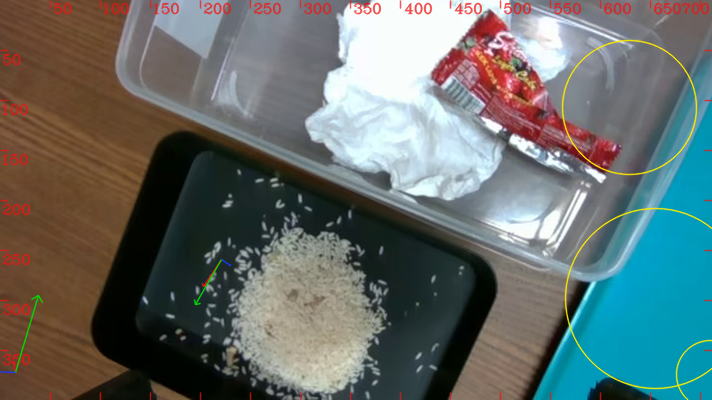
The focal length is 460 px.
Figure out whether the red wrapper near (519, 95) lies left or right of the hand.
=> right
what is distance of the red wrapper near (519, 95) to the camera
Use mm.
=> 311
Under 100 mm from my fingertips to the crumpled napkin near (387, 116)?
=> Nope.
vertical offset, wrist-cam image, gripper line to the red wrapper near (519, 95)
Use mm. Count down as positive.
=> -22
